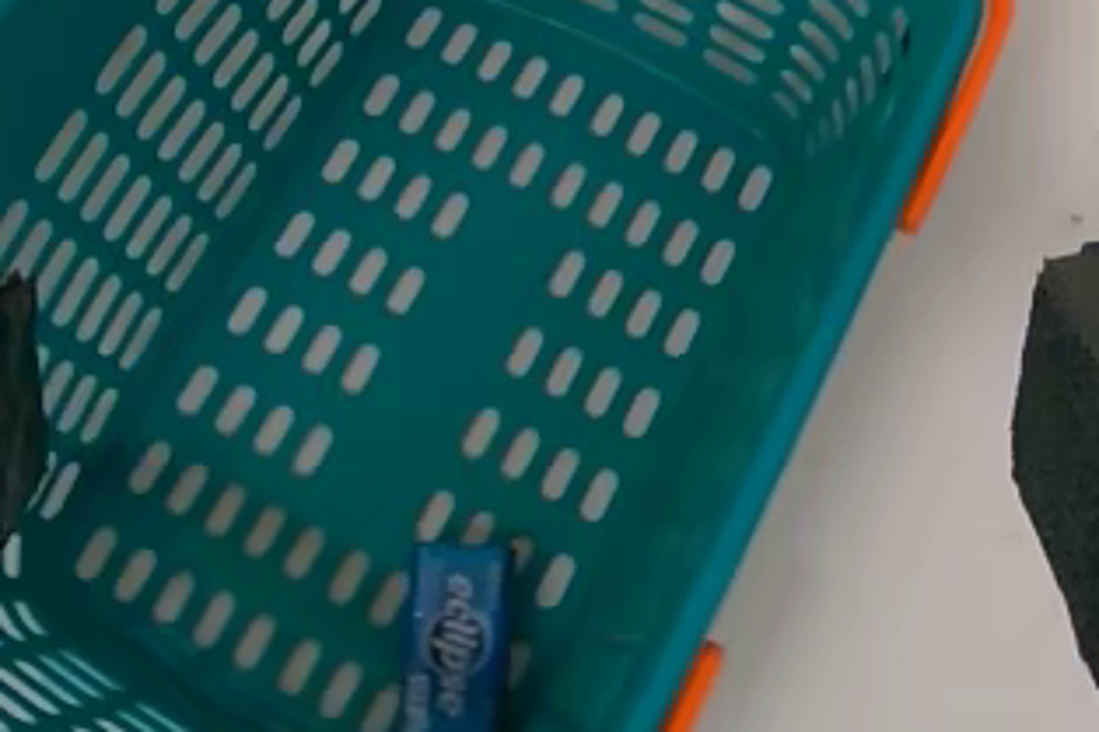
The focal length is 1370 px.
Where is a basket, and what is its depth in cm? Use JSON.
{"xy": [726, 467], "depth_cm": 38.3}
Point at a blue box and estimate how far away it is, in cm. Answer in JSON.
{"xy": [453, 653], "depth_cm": 50.2}
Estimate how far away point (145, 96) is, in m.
0.472
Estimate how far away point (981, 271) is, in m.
0.442
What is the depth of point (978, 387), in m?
0.429
